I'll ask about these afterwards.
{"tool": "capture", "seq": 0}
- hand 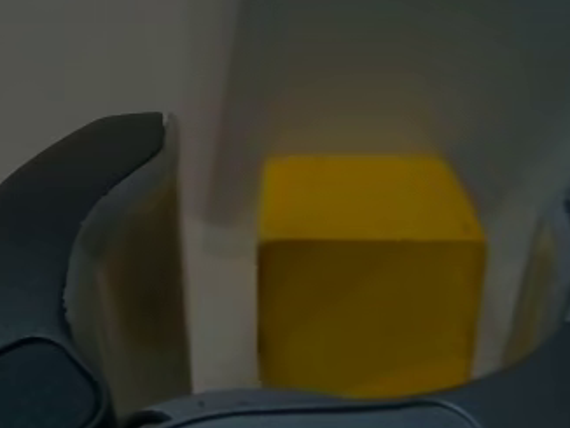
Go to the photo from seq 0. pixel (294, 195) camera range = 14.1cm
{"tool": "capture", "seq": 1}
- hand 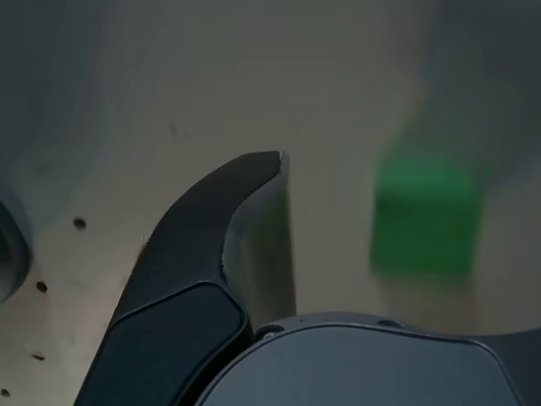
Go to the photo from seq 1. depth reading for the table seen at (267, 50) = 18.0cm
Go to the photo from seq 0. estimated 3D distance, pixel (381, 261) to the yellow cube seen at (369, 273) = 0.3cm
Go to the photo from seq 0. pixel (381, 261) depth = 12.8cm
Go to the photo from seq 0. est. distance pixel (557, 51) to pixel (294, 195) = 6.1cm
